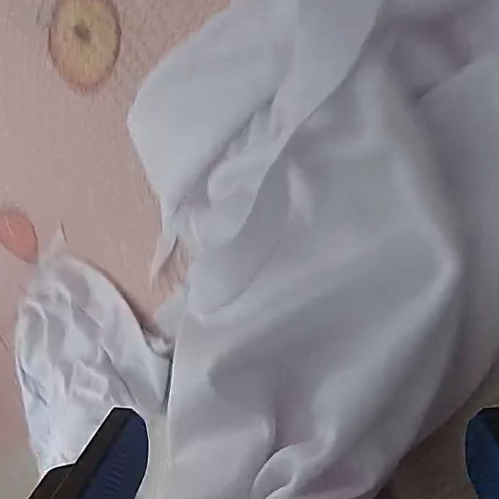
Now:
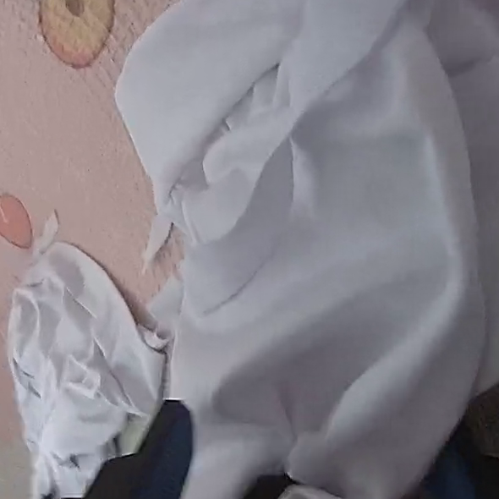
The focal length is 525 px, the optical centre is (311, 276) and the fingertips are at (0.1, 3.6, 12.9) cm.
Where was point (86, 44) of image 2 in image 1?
[93, 69]
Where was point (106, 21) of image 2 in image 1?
[113, 49]
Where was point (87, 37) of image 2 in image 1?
[94, 63]
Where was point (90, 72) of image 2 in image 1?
[98, 96]
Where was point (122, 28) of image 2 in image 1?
[128, 56]
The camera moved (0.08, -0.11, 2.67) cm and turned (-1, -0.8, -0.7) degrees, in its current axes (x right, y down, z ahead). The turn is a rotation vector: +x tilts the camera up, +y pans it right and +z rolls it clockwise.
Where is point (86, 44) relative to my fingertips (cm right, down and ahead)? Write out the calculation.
In image 1: (93, 69)
Lens distortion: too large to triangulate
Estimated depth ≈ 27.6 cm
Right of the camera ≈ -13.7 cm
Down from the camera ≈ -14.1 cm
Offset = (right, down, depth) - fingertips = (-13.7, -14.1, 27.6) - (0.1, 3.6, 12.9) = (-13.8, -17.7, 14.7) cm
Would the fingertips close on that exact spot? no
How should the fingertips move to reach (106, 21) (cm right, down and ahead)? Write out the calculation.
In image 1: (113, 49)
Lens distortion: too large to triangulate
Estimated depth ≈ 26.2 cm
Right of the camera ≈ -11.9 cm
Down from the camera ≈ -14.8 cm
Offset = (right, down, depth) - fingertips = (-11.9, -14.8, 26.2) - (0.1, 3.6, 12.9) = (-12.0, -18.4, 13.3) cm
Would the fingertips close on that exact spot? no
